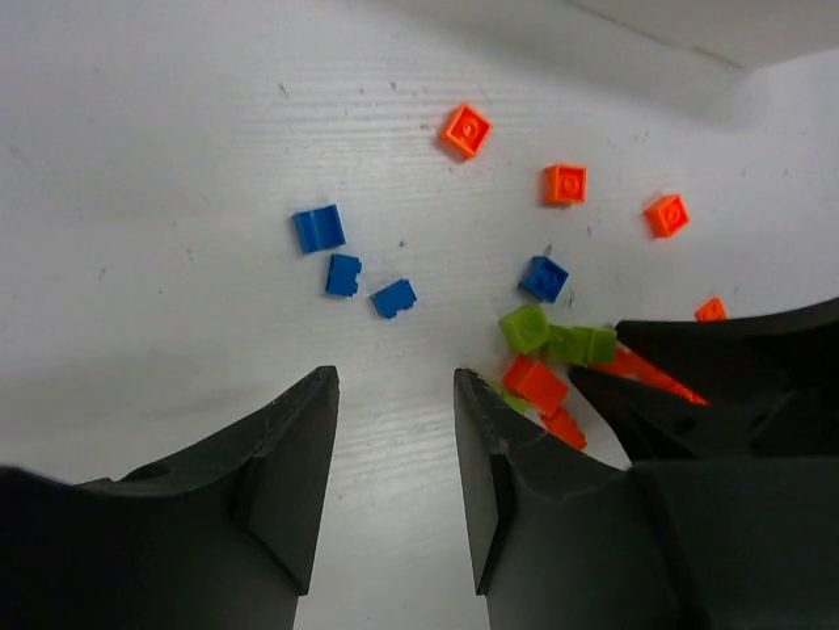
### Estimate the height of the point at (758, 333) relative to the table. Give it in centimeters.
7.6 centimetres

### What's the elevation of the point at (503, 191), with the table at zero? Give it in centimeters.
0.0 centimetres

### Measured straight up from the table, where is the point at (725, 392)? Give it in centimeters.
5.4 centimetres

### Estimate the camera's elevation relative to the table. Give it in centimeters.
20.5 centimetres

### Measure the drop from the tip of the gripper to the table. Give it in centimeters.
6.5 centimetres

